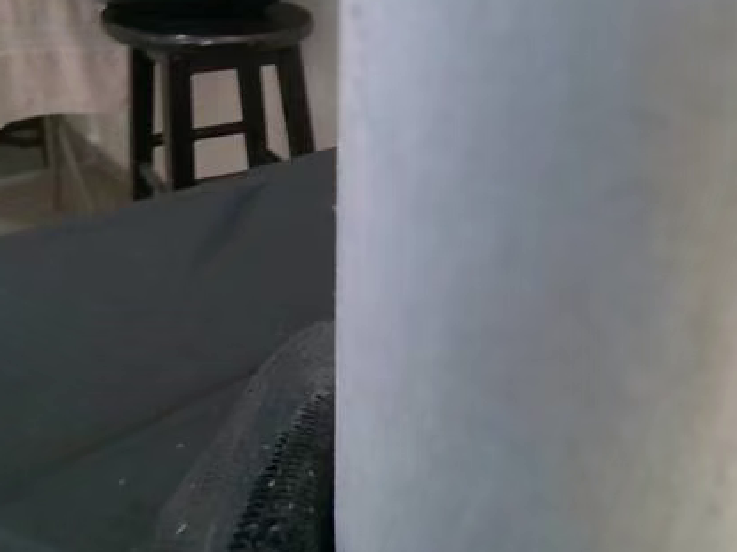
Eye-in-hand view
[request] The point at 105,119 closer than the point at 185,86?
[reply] No.
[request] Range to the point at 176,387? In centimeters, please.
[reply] 29.0
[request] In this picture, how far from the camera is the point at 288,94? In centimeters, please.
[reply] 90.3
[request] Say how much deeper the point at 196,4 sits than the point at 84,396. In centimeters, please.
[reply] 55.8
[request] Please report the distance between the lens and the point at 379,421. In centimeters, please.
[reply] 5.3
